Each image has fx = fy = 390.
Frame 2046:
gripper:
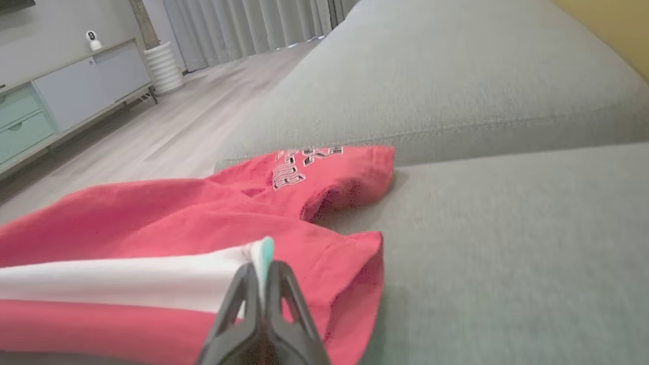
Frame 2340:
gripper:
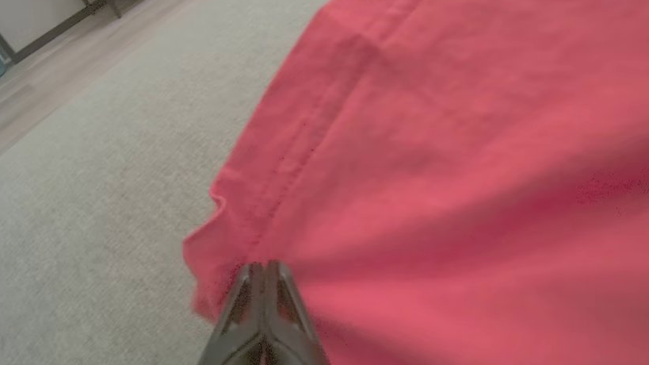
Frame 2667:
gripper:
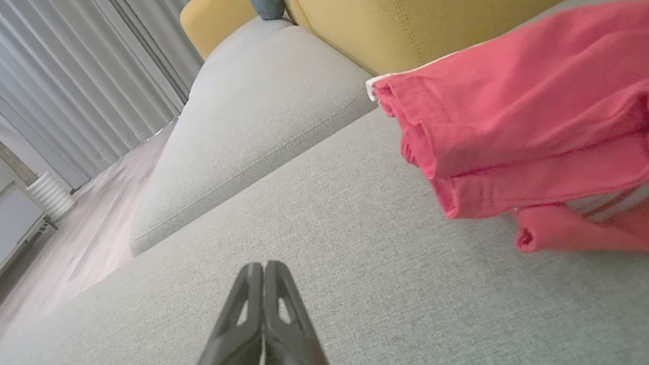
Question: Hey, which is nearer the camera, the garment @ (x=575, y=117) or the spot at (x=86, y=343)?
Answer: the garment @ (x=575, y=117)

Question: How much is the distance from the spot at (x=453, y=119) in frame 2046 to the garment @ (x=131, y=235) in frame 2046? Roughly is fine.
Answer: 38 cm

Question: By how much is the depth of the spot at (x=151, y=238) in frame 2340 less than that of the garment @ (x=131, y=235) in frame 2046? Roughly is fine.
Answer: 7 cm

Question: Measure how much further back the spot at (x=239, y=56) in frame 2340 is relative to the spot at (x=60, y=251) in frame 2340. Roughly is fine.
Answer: 9 cm

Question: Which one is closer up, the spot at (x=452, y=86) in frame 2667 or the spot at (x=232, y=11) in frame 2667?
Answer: the spot at (x=452, y=86) in frame 2667

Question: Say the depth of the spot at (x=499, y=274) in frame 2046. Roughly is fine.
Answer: 19 cm

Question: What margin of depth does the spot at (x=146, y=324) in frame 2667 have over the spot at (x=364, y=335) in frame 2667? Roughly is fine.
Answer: 11 cm

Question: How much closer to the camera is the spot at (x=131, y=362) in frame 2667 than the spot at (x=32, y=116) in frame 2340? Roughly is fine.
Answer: 105 cm

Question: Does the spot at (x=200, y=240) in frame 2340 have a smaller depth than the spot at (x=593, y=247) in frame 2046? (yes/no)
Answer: yes

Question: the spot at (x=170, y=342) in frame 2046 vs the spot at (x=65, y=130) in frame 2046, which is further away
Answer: the spot at (x=65, y=130) in frame 2046

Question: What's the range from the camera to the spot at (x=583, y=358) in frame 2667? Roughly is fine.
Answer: 16 cm

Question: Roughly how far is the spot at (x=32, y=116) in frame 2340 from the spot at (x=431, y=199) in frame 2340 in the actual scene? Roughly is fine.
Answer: 169 cm

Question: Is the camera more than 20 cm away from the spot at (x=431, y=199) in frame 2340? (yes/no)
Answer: no

